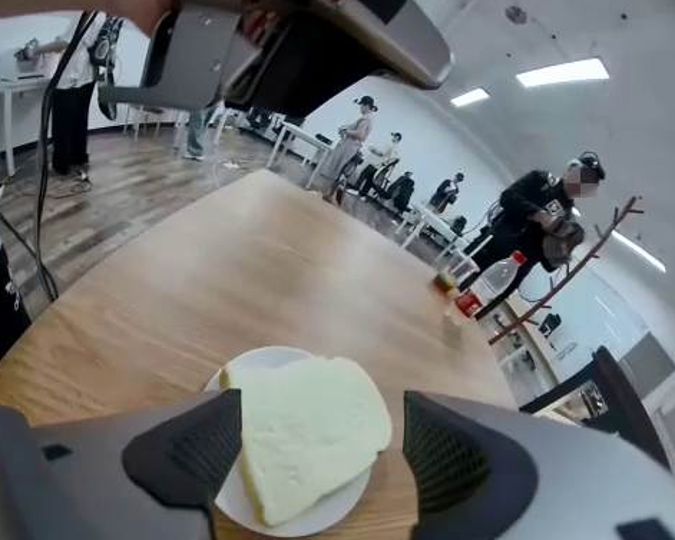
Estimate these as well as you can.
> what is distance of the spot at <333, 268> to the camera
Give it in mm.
398 millimetres
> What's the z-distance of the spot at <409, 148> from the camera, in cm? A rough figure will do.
493 centimetres
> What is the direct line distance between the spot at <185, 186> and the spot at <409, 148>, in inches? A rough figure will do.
196 inches
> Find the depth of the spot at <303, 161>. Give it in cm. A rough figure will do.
487 centimetres
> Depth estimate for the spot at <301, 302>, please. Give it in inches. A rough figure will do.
11 inches
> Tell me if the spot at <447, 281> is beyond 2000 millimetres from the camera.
no
